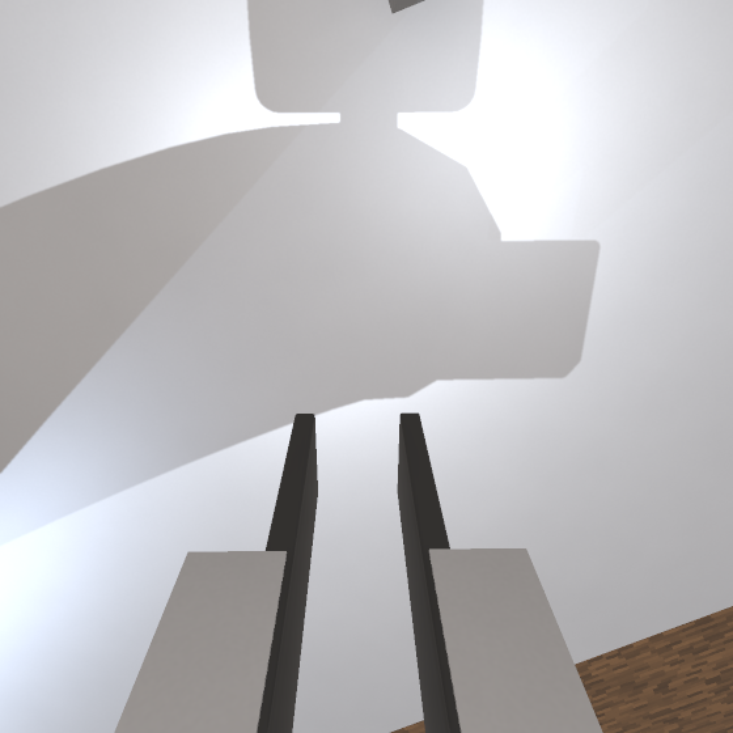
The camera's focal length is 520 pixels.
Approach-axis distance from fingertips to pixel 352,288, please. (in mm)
51mm.

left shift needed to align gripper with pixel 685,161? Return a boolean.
False

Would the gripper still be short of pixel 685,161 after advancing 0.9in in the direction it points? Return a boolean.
True

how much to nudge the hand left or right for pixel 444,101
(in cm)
2.4cm right.

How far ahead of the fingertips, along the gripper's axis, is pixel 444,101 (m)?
0.053m.

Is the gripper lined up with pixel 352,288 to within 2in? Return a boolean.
True

